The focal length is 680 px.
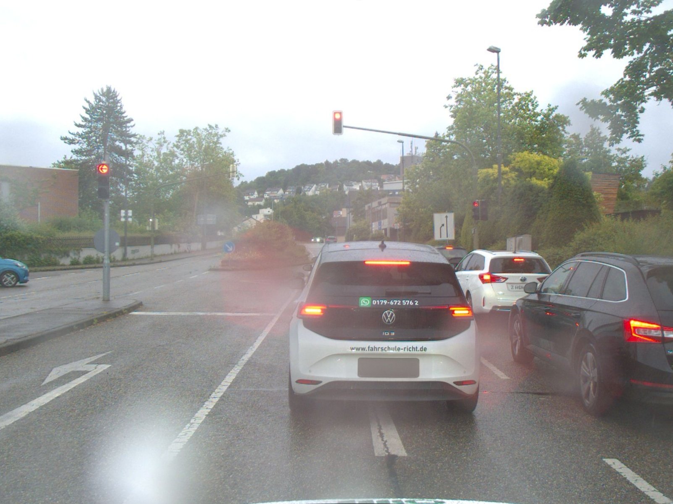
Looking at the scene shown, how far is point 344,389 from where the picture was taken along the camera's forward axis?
18.8 feet

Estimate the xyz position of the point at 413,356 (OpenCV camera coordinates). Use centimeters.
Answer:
(65, 84, 574)

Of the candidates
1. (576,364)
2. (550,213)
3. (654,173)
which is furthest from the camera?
(550,213)

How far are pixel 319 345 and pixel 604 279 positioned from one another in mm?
2955

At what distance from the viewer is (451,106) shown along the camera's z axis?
56.4 metres

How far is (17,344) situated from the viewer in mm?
9732

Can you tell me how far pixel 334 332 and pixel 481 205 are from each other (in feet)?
79.0

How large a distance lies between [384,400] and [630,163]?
259 ft

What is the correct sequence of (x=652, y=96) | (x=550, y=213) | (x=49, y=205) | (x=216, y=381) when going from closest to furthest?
(x=216, y=381) → (x=652, y=96) → (x=550, y=213) → (x=49, y=205)

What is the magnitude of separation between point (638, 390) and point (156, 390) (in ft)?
15.5

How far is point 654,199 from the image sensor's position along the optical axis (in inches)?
958

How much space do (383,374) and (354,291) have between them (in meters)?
0.71

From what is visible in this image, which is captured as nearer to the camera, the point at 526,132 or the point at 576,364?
the point at 576,364

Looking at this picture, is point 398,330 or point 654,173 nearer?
point 398,330

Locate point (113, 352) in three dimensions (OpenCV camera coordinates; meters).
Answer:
(-3.13, 1.35, 9.66)

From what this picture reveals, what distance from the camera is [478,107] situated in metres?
53.8

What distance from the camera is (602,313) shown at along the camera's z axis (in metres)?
5.78

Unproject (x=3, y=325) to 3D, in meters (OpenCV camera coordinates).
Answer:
(-5.68, 1.20, 11.79)

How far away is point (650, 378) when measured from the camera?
5457 millimetres

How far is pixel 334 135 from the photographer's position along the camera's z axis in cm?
2924

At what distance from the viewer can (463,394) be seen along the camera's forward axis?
574 cm

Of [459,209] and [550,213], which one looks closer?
[550,213]

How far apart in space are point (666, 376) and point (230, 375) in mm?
4765
